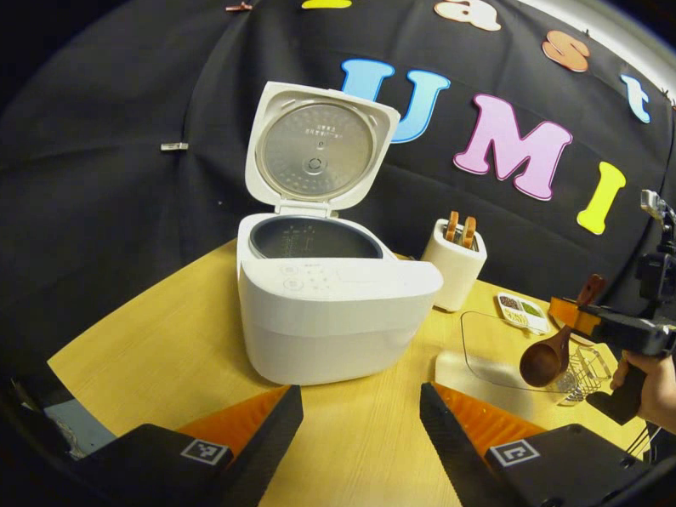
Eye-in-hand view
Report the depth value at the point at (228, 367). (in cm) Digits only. 32.4
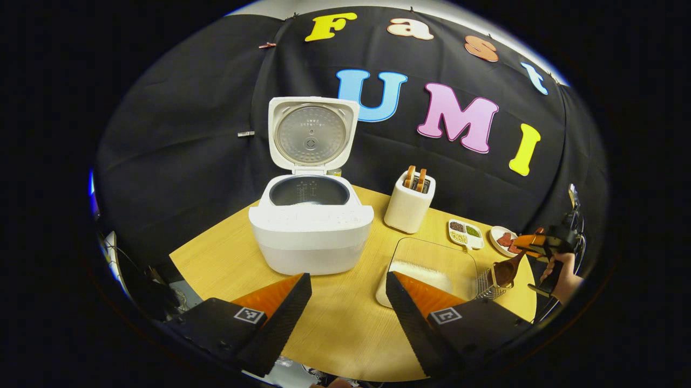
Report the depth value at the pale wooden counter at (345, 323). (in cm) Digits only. 25.6
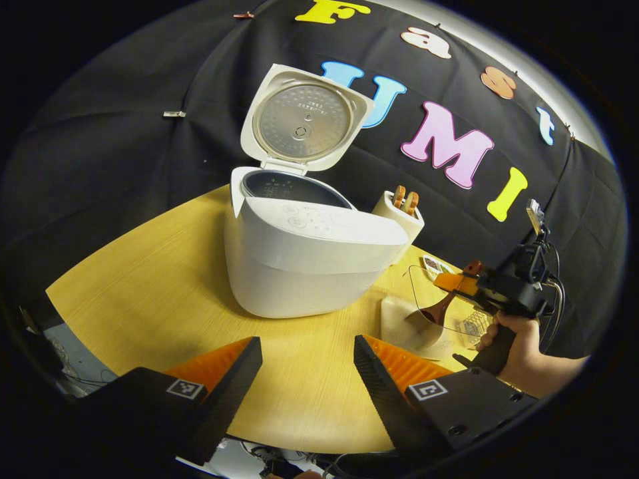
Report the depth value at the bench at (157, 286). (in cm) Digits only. 25.2
